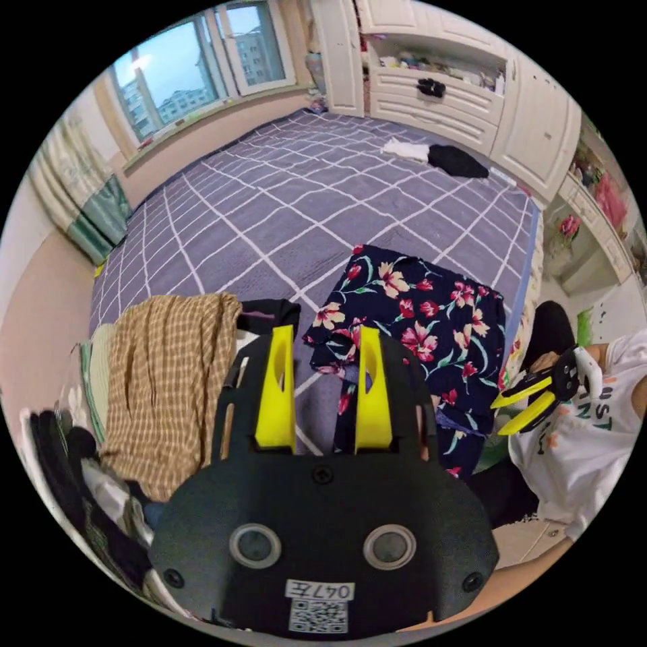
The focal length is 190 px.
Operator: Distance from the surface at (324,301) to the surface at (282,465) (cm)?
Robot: I get 37.6 centimeters.
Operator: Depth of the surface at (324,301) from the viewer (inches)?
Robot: It's roughly 16.2 inches from the lens.
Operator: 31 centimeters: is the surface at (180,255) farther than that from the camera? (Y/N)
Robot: Y
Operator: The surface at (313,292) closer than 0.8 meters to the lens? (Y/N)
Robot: Y
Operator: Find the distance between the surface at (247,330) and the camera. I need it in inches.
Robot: It's roughly 11.8 inches from the lens.
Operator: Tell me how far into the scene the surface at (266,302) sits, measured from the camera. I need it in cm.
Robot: Approximately 38.6 centimeters.
